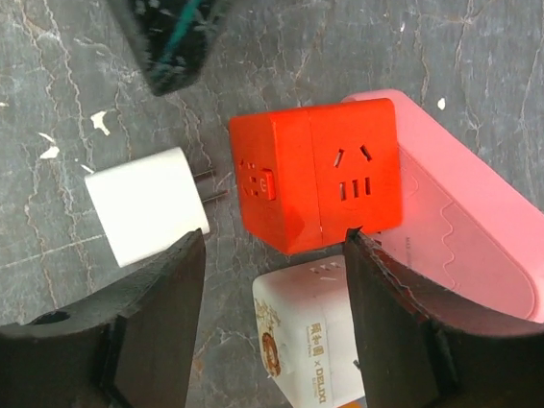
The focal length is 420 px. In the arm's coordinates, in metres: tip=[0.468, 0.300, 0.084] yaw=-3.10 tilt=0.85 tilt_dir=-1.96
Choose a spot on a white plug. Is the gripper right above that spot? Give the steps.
White plug: at (144, 195)
Where the gripper would land: (216, 207)
Offset right in the picture ~ -0.039 m
Offset up in the picture ~ 0.012 m
Picture right, in the arm's axes = (cos(yaw), sin(yaw)) = (cos(-3.10), sin(-3.10)) = (-0.999, -0.042)
Picture up, in the arm's axes = (-sin(yaw), cos(yaw)) = (0.042, -0.999)
Move = offset right * picture right + offset up * picture up = -0.039 * (-0.999, -0.042) + 0.012 * (0.042, -0.999) = (0.039, -0.010) m
New position = tip + move = (0.468, 0.300) + (0.039, -0.010) = (0.507, 0.290) m
Length of the move = sqrt(0.039**2 + (-0.010)**2) = 0.040 m
Lined up (within 0.02 m)? 0.040 >= 0.02, so no
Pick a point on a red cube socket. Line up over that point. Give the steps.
Red cube socket: at (316, 161)
Where the gripper would land: (216, 207)
Offset right in the picture ~ 0.024 m
Offset up in the picture ~ 0.026 m
Picture right, in the arm's axes = (cos(yaw), sin(yaw)) = (cos(-3.10), sin(-3.10)) = (-0.999, -0.042)
Picture up, in the arm's axes = (-sin(yaw), cos(yaw)) = (0.042, -0.999)
Move = offset right * picture right + offset up * picture up = 0.024 * (-0.999, -0.042) + 0.026 * (0.042, -0.999) = (-0.023, -0.027) m
New position = tip + move = (0.468, 0.300) + (-0.023, -0.027) = (0.445, 0.273) m
Length of the move = sqrt((-0.023)**2 + (-0.027)**2) = 0.035 m
Lined up before the move (within 0.02 m)? 0.035 >= 0.02, so no
